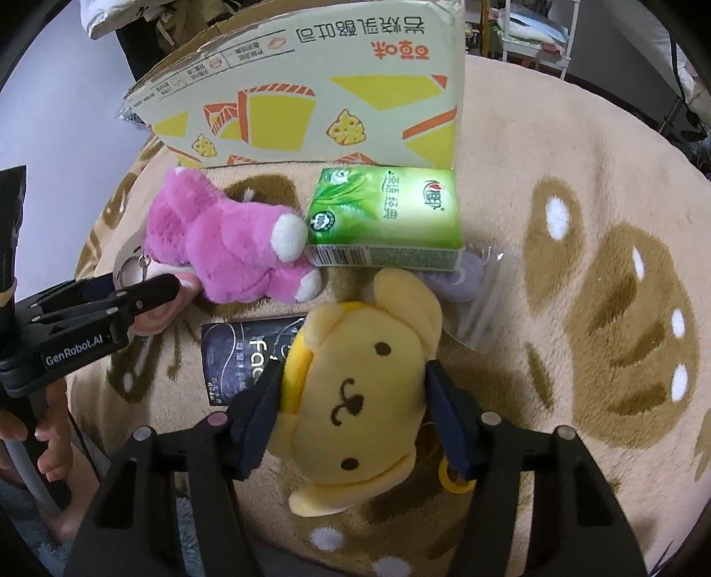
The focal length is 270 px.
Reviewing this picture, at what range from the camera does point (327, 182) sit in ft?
0.444

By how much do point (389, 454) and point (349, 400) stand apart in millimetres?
29

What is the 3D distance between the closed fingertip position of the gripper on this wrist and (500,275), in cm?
9.2

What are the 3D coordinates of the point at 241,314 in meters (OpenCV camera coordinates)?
(-0.071, 0.012, 0.163)

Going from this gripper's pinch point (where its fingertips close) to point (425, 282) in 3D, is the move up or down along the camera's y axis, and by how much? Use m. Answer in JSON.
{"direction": "up", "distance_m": 0.043}

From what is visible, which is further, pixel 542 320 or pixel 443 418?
pixel 542 320

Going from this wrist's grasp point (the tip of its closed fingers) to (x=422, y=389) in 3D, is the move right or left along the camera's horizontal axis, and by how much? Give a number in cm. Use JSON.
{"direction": "right", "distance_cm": 2.6}

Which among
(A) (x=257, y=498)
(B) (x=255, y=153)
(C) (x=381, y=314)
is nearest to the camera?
(C) (x=381, y=314)

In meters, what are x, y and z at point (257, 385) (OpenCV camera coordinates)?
(-0.035, 0.033, 0.091)

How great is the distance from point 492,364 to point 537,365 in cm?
2.7

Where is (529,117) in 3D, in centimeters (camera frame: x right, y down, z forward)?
(14.7, -14.9, 15.9)

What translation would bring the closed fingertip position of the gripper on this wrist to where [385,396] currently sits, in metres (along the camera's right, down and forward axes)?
(0.010, 0.001, -0.033)

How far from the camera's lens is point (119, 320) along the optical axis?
101mm

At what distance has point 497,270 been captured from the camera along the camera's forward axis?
136 millimetres

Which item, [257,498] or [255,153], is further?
[255,153]

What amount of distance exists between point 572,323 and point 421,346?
0.095 m

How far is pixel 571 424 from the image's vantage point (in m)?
0.102

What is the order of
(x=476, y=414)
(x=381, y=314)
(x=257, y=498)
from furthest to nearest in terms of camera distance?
(x=257, y=498)
(x=381, y=314)
(x=476, y=414)

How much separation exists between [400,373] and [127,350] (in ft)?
0.806

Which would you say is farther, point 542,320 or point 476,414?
point 542,320

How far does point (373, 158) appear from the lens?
0.524 ft

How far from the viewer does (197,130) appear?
15.7cm

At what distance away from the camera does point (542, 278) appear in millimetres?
129

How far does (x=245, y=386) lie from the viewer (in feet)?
0.424

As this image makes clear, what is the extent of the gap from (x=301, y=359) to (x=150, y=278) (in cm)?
12.1

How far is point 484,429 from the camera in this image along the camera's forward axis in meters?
0.066

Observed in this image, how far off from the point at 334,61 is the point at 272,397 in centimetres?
14.8
